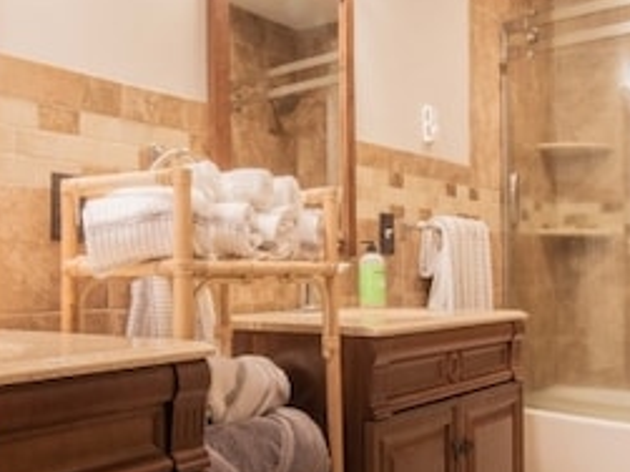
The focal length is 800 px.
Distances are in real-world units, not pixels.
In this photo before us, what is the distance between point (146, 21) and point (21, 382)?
44.6 inches

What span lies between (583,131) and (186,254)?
2.73 metres

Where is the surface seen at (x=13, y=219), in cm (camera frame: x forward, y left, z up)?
(144, 57, 3)

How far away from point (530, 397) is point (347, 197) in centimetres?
156

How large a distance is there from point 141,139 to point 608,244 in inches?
94.6

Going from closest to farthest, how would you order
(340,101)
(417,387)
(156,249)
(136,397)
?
1. (136,397)
2. (156,249)
3. (417,387)
4. (340,101)

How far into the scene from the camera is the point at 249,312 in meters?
2.00

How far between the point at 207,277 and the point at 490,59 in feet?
8.10

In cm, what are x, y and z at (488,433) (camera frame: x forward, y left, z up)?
(193, -40, -46)

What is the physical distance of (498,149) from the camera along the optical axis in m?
3.51

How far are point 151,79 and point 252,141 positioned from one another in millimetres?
375

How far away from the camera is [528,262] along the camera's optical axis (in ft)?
11.7

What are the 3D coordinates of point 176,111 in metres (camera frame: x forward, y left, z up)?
(1.83, 0.32, 0.29)

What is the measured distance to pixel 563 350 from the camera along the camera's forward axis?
3530mm

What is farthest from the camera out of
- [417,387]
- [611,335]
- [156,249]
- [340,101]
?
[611,335]

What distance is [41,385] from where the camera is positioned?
2.77 ft

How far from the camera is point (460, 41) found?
3.20 metres

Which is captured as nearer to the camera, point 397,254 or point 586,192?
point 397,254

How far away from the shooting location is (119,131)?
1673 millimetres

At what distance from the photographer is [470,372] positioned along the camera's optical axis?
1.88 metres

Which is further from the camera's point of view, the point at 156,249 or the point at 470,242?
the point at 470,242

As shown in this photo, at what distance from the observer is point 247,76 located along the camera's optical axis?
2.05 metres

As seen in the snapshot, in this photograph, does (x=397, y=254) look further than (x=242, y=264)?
Yes
